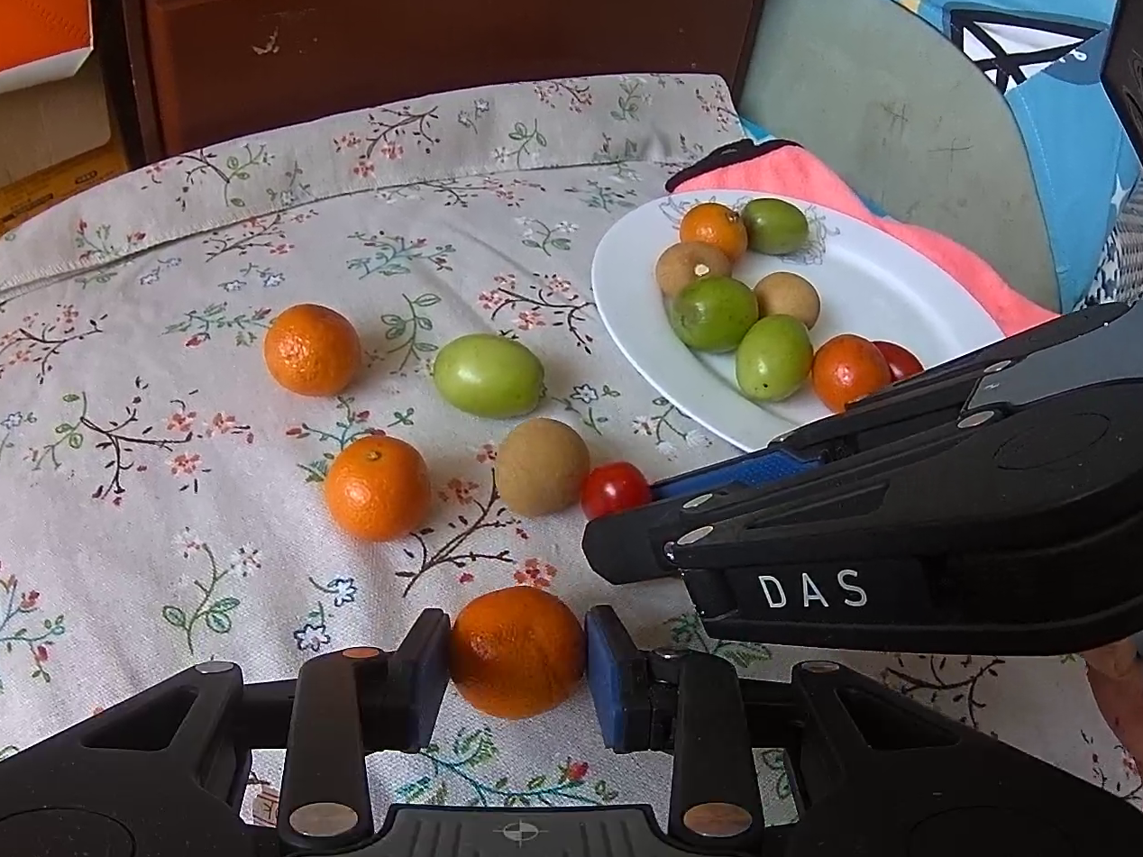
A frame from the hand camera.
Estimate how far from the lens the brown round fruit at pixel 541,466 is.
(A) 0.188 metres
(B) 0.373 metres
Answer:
(A) 0.188 metres
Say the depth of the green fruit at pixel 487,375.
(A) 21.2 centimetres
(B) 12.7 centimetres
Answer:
(A) 21.2 centimetres
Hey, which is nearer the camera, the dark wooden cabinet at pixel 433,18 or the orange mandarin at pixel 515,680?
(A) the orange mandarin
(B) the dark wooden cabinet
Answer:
(A) the orange mandarin
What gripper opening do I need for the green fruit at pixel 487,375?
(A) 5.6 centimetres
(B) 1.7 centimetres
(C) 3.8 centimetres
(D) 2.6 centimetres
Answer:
(C) 3.8 centimetres
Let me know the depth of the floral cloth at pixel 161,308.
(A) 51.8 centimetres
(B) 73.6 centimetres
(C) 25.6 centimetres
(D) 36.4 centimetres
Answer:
(C) 25.6 centimetres
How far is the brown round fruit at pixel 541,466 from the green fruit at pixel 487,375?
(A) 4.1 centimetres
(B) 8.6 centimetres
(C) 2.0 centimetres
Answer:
(A) 4.1 centimetres
